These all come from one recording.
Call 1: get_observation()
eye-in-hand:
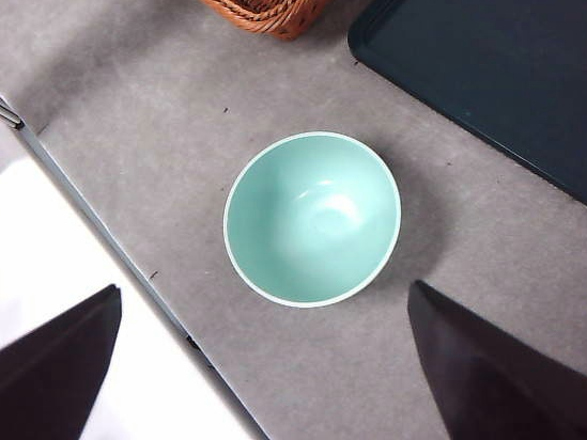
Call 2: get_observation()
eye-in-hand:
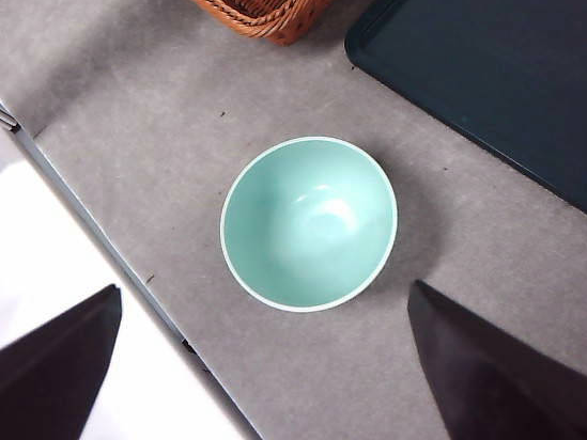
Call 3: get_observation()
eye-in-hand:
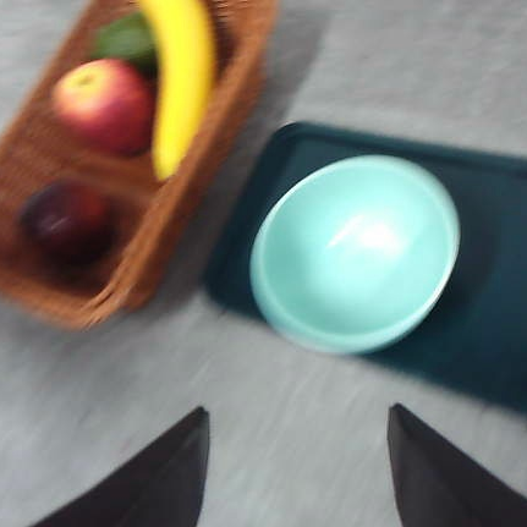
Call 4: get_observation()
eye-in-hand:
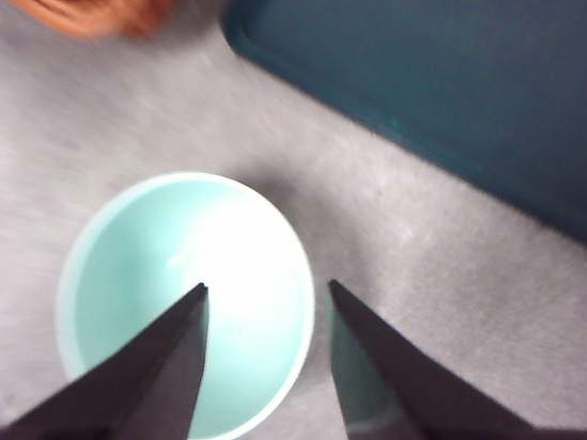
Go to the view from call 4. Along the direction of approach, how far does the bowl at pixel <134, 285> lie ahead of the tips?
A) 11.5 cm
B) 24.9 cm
A
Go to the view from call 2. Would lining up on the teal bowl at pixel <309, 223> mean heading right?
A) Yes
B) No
A
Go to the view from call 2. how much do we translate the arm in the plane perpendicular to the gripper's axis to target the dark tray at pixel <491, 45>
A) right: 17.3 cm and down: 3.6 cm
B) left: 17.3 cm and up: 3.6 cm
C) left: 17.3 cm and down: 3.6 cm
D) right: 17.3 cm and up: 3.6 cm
D
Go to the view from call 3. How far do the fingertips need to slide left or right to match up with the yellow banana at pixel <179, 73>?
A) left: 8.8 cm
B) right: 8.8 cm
A
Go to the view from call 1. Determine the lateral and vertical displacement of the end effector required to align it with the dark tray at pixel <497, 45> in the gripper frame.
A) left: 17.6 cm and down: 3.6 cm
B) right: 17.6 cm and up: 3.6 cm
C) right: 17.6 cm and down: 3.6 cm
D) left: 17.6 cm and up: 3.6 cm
B
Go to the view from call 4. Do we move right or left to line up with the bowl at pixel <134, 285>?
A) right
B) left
B
